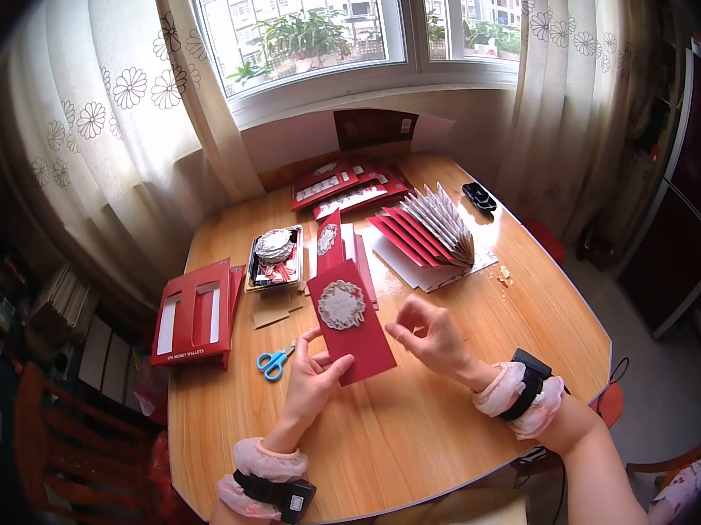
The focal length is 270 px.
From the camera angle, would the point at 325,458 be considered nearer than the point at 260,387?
Yes

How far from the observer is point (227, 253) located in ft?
2.121

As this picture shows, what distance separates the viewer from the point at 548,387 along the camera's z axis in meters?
0.253

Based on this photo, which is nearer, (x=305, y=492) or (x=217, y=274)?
(x=305, y=492)

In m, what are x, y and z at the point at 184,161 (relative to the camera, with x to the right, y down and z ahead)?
(-0.490, -0.295, 0.644)

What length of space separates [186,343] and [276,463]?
0.936 feet

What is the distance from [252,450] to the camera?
27.1 cm

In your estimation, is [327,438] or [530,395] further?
[327,438]

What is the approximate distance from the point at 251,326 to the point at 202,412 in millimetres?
198

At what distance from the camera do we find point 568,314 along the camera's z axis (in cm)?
38.0

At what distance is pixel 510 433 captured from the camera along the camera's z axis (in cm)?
27.8

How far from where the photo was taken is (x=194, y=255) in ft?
2.189

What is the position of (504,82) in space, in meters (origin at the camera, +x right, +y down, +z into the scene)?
(0.577, -0.690, 0.729)

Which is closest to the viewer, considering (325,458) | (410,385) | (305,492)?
(305,492)

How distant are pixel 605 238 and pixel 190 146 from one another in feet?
7.609

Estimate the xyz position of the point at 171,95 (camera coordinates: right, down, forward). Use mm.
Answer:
(-500, -458, 514)

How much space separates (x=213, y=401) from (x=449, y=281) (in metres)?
0.488

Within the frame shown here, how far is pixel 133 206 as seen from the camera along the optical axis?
64.0cm

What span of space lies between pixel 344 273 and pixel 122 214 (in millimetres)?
772

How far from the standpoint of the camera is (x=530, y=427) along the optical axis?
9.36 inches

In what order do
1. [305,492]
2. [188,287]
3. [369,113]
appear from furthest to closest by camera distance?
[369,113]
[188,287]
[305,492]

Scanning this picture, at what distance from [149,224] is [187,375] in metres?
0.566

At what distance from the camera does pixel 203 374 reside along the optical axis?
43.8 cm
